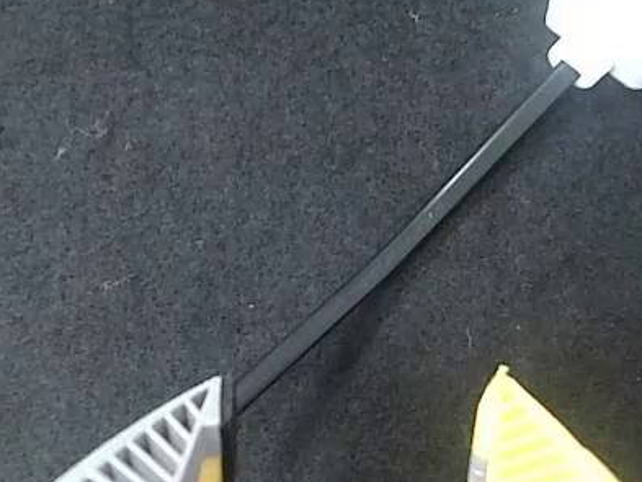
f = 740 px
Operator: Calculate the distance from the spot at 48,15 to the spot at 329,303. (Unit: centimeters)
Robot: 10.0 centimeters
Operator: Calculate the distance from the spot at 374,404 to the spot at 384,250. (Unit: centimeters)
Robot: 3.3 centimeters
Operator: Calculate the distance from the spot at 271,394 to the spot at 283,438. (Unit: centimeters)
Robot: 0.9 centimeters
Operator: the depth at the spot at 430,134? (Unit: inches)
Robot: 6.5 inches
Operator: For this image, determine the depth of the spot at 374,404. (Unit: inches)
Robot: 6.0 inches
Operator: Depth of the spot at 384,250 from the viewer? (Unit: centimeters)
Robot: 16.0 centimeters
